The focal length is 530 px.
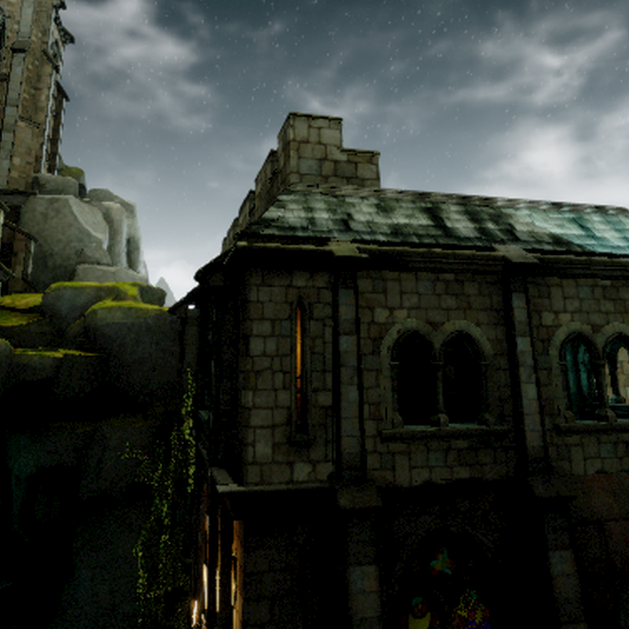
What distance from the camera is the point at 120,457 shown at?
2012cm

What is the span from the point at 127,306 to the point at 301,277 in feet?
46.9

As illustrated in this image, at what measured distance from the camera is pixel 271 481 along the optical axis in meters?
9.92

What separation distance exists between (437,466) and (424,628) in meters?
9.12

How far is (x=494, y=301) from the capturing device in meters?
11.4

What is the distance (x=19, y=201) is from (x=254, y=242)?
25.6m

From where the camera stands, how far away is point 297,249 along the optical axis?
33.2 ft

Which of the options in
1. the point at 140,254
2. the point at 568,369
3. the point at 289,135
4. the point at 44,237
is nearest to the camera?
the point at 289,135

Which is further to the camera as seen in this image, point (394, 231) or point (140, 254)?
point (140, 254)

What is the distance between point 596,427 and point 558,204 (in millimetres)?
5587

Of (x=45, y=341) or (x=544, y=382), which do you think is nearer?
(x=544, y=382)

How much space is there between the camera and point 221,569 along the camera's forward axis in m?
11.3

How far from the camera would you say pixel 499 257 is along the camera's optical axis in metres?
11.2

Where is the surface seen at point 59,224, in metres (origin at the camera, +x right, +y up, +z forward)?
(-14.49, 5.17, 29.23)

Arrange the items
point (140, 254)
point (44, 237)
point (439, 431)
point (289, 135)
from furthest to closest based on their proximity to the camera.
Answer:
point (140, 254) > point (44, 237) > point (289, 135) > point (439, 431)

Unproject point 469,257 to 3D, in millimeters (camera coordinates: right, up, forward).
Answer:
(3158, 1223, 11011)

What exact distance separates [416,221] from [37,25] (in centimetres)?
3267

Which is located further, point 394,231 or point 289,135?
point 289,135

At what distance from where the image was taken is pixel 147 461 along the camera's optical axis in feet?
66.3

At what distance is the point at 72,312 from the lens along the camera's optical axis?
76.7 feet

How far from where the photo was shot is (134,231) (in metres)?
38.8

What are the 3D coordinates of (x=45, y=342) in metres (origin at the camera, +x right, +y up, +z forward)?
(-11.55, -1.10, 22.94)

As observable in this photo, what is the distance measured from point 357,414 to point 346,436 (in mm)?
438
